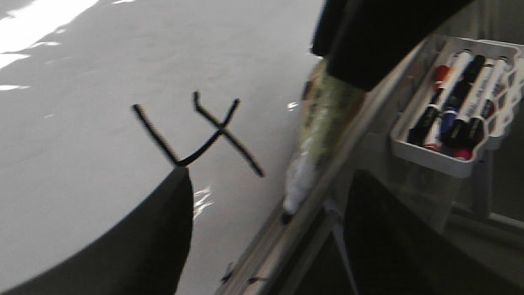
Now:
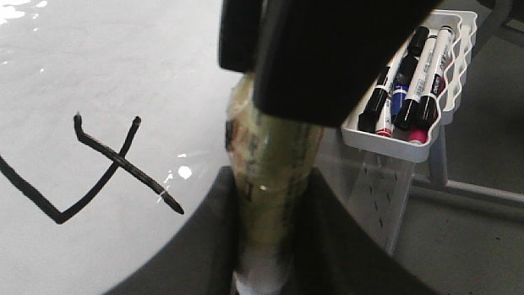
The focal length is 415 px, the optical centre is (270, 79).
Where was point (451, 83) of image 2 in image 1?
[502, 110]
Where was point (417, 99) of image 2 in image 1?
[466, 120]
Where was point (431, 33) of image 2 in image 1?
[487, 62]
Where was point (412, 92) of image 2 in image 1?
[462, 113]
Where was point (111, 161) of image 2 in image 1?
[216, 129]
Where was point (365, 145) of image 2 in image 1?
[412, 157]
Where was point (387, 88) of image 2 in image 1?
[439, 107]
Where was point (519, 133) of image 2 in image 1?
out of view
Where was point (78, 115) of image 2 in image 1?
[197, 91]
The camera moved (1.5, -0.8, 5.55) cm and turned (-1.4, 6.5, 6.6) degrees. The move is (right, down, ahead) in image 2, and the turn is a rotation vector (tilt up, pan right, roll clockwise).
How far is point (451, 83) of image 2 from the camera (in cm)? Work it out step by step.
Same point in image 1: (502, 110)
Lens distortion: small
Corrected for the turn = (502, 110) rotated by (1.4, -6.5, -6.6) degrees = (445, 76)
Shift in y = 76 - 83 = -7 px, too small to triangulate
Depth by eye ≈ 47.6 cm
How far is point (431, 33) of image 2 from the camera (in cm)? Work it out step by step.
Same point in image 1: (487, 62)
Lens distortion: small
Corrected for the turn = (487, 62) rotated by (1.4, -6.5, -6.6) degrees = (427, 32)
Shift in x = 427 - 431 = -4 px, too small to triangulate
Depth by eye ≈ 49.8 cm
